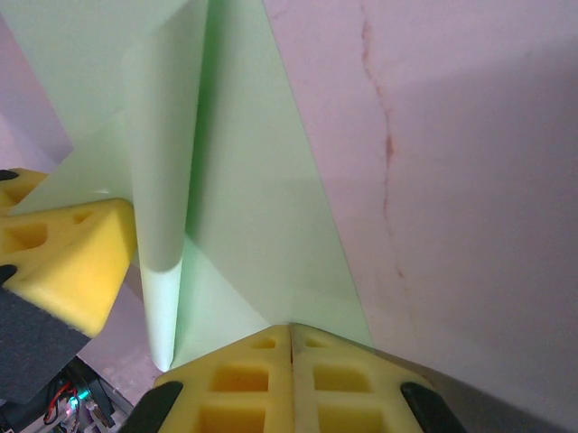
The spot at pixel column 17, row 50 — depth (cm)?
approximately 12.7 cm
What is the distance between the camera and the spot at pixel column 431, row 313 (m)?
approximately 0.063 m
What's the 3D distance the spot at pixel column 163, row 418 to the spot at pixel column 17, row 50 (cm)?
approximately 14.0 cm
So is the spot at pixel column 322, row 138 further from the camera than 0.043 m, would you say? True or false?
true
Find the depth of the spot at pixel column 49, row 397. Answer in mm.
approximately 358 mm
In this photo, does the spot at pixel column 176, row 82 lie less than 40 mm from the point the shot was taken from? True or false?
false
